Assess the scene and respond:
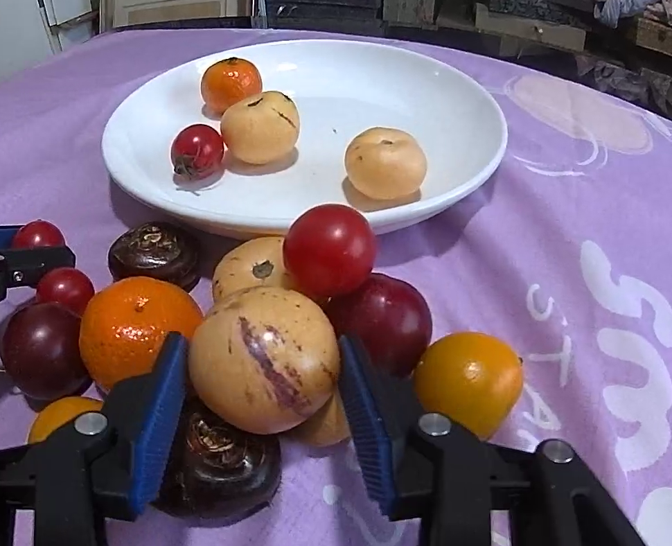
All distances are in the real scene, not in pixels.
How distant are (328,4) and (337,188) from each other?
1222 millimetres

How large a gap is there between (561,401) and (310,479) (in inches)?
3.75

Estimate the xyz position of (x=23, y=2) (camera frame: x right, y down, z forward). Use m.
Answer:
(-1.015, -0.914, 0.924)

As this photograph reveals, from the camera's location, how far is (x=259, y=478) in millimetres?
116

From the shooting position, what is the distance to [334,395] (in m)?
0.123

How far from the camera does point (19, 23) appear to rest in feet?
3.117

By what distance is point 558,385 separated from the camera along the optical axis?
14.3cm

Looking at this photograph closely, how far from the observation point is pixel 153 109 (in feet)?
0.897

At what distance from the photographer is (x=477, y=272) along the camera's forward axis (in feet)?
0.638

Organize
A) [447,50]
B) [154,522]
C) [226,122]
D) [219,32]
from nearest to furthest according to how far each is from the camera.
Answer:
[154,522]
[226,122]
[447,50]
[219,32]

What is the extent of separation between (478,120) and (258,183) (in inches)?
5.83

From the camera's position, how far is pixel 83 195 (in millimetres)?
239

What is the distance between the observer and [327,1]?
45.33 inches

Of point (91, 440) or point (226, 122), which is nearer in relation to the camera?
point (91, 440)

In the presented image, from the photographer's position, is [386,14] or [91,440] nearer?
[91,440]

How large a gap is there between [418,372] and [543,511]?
77 millimetres

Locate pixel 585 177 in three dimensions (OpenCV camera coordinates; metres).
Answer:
(0.182, -0.062, 0.262)

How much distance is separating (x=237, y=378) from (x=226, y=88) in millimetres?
233

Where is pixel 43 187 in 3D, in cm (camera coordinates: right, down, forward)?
(-20.1, -5.8, 24.0)

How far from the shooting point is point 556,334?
154mm

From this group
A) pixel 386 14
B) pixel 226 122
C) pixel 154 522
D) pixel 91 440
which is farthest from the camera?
pixel 386 14

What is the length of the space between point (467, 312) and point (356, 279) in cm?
7.2

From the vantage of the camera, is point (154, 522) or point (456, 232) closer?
point (154, 522)
